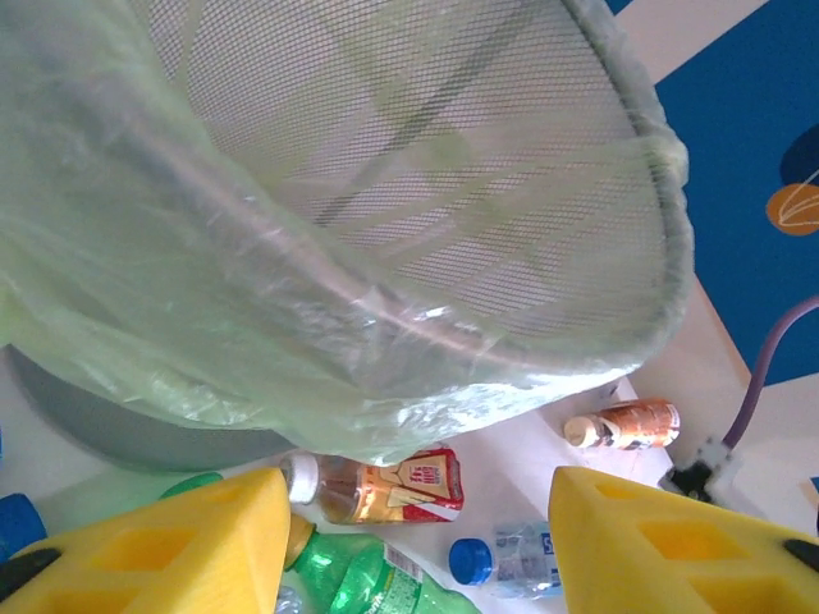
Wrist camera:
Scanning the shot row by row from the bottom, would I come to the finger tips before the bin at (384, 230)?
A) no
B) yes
B
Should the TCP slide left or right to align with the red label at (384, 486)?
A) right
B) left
B
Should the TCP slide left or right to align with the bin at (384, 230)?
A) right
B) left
B
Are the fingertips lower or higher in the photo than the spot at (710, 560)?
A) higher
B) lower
A
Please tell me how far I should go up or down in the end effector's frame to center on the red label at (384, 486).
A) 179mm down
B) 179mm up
A
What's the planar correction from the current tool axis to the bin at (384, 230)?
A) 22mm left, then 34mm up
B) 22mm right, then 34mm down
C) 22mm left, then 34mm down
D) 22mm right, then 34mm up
C
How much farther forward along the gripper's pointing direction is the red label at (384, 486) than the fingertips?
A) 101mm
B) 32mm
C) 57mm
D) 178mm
D
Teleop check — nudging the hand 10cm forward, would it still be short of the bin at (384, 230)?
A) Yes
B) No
A
